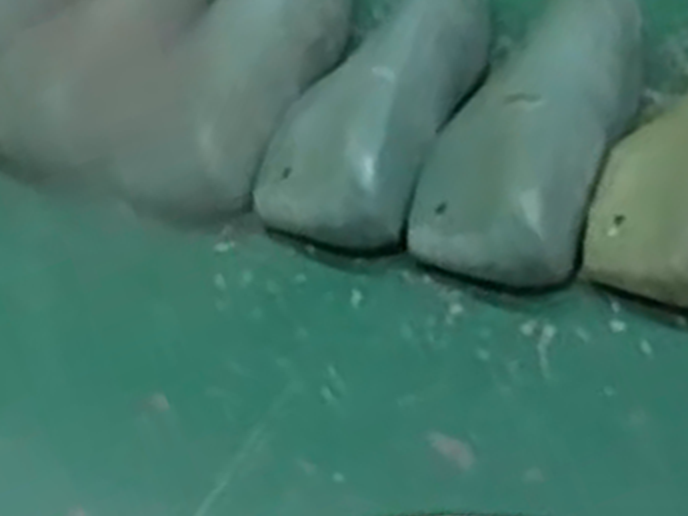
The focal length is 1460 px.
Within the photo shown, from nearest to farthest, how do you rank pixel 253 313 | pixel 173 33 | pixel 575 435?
pixel 575 435
pixel 253 313
pixel 173 33

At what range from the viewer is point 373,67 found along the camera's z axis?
815 millimetres

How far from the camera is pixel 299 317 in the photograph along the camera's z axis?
2.570ft

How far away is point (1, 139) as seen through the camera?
2.893ft

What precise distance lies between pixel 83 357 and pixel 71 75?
197mm

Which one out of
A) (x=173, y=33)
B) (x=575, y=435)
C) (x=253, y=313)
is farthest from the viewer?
(x=173, y=33)

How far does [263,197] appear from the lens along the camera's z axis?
819mm

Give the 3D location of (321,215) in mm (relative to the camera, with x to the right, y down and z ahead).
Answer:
(-12, -23, 787)

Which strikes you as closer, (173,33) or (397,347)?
(397,347)

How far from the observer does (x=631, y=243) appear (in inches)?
29.55

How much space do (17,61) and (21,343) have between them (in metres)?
0.199

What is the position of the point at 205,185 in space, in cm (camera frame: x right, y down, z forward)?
(-8.0, -4.2, 84.3)

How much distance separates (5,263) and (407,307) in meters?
0.234

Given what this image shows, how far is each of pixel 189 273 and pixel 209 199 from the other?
0.165 feet

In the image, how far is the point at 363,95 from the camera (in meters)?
0.807

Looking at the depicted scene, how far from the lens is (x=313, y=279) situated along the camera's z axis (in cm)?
80.0

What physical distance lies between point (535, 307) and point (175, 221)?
0.213m

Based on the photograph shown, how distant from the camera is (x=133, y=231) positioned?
2.746ft

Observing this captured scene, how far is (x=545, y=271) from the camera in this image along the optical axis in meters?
0.748

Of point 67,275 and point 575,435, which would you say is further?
point 67,275

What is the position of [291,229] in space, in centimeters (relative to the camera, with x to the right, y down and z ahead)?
(-2.9, -1.6, 79.9)

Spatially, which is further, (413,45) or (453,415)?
(413,45)

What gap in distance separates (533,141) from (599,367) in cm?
12.3
